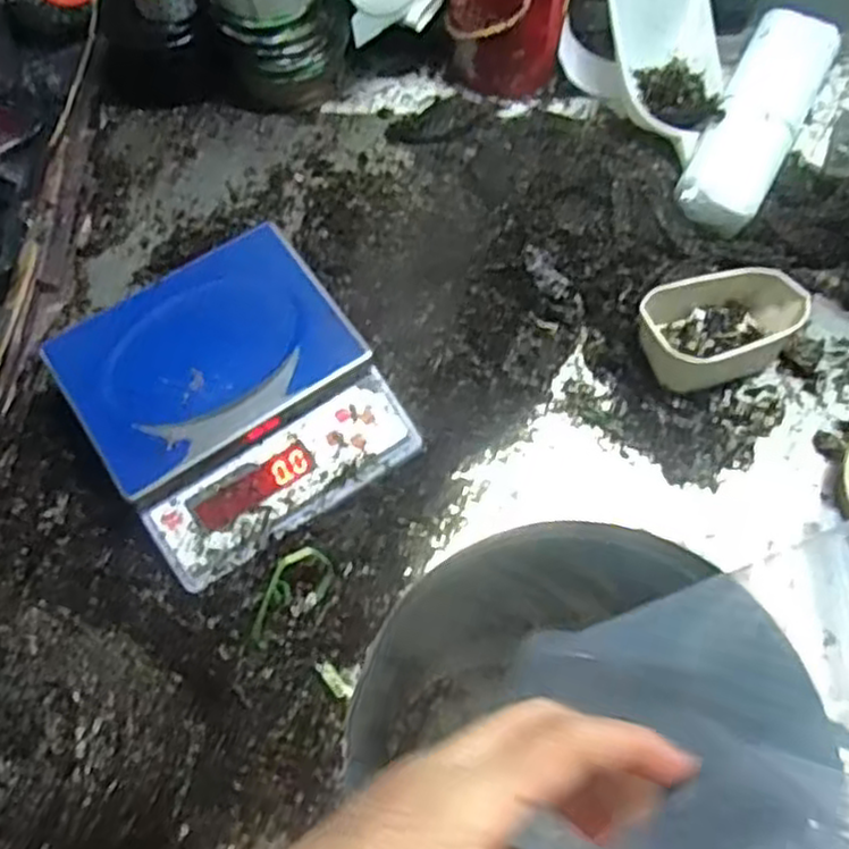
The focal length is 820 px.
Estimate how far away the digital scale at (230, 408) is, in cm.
85.1
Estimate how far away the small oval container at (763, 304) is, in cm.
92.4
